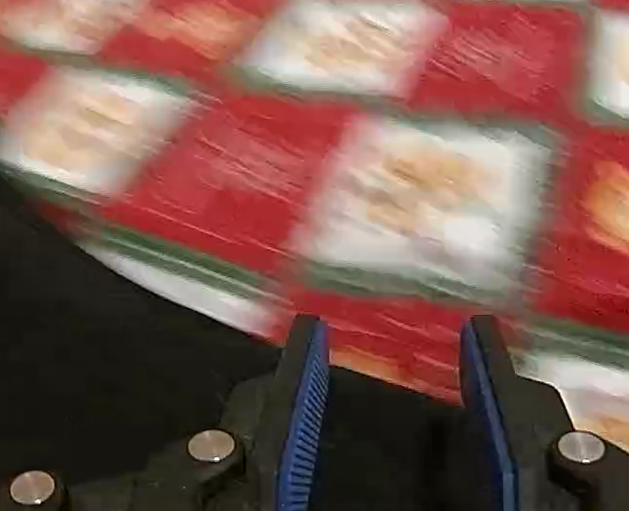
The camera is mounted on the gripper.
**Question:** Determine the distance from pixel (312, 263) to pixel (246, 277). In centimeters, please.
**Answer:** 2.4 centimeters.

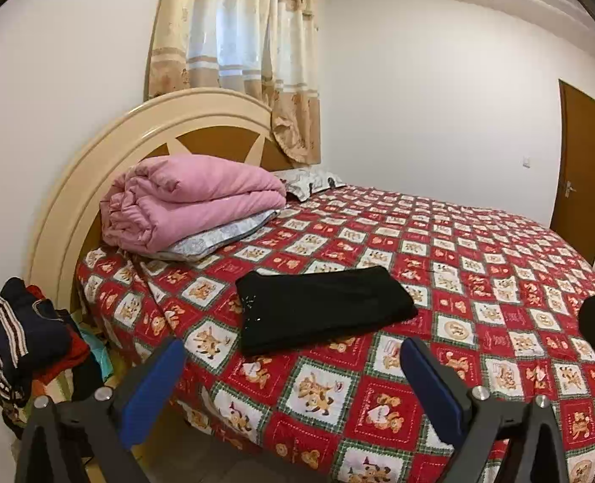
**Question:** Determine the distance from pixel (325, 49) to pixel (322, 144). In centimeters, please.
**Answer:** 100.1 centimeters.

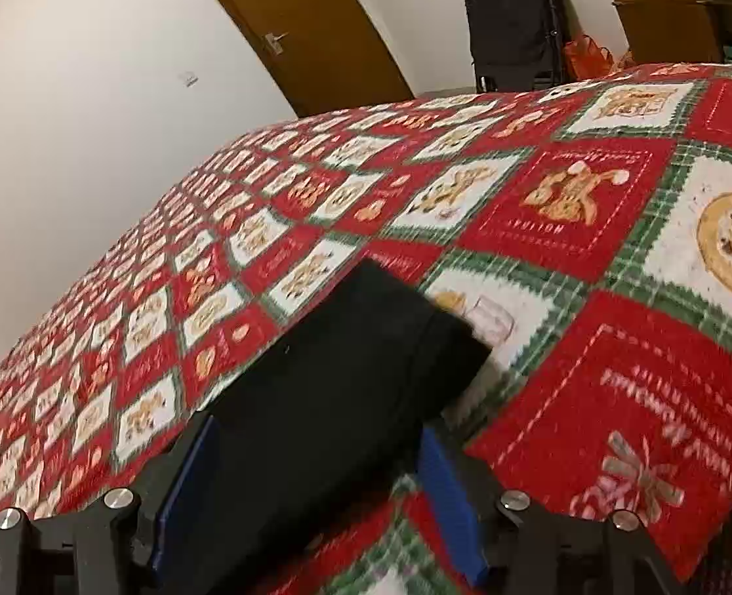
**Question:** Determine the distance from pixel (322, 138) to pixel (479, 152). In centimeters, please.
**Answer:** 52.2 centimeters.

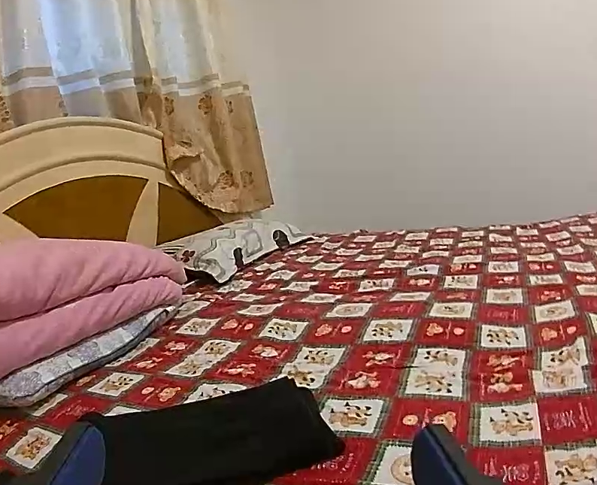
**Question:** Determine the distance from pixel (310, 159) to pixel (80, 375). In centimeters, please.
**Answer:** 194.4 centimeters.

